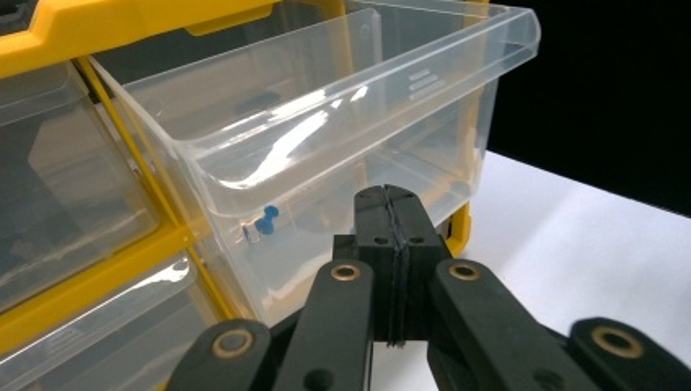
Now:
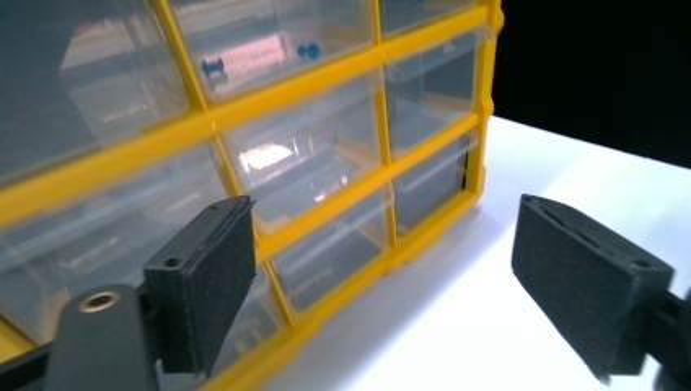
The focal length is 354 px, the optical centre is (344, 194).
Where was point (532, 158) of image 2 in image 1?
[519, 197]
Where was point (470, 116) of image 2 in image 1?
[452, 173]
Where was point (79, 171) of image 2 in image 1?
[44, 308]
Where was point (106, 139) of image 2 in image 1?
[73, 268]
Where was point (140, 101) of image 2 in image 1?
[108, 227]
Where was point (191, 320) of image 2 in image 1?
on the gripper
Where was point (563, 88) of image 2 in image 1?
[552, 102]
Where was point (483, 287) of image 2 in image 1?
hidden
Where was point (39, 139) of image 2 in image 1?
out of view
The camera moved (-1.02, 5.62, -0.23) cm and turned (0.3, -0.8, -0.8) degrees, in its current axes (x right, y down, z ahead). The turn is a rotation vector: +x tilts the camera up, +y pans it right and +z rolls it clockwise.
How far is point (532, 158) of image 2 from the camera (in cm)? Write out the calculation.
In image 1: (519, 197)
Lens distortion: small
With the camera's turn undone = (519, 197) rotated by (-0.3, 0.8, 0.8) degrees = (525, 201)
Parallax in y = 201 - 158 = 43 px
Pixels from centre = 201 - 194 = 7 px
Depth = (focal length * move down - pixels from centre * move ahead) / parallax = (354 * 5.62 - 7 * (-0.23)) / 43 = (1989.48 - (-1.61)) / 43 = 1991.09 / 43 = 46.3 cm
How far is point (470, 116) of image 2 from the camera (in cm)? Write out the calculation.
In image 1: (452, 173)
Lens distortion: small
With the camera's turn undone = (452, 173) rotated by (-0.3, 0.8, 0.8) degrees = (458, 176)
Parallax in y = 176 - 116 = 60 px
Pixels from centre = 176 - 194 = -18 px
Depth = (focal length * move down - pixels from centre * move ahead) / parallax = (354 * 5.62 - (-18) * (-0.23)) / 60 = (1989.48 - 4.14) / 60 = 1985.34 / 60 = 33.1 cm
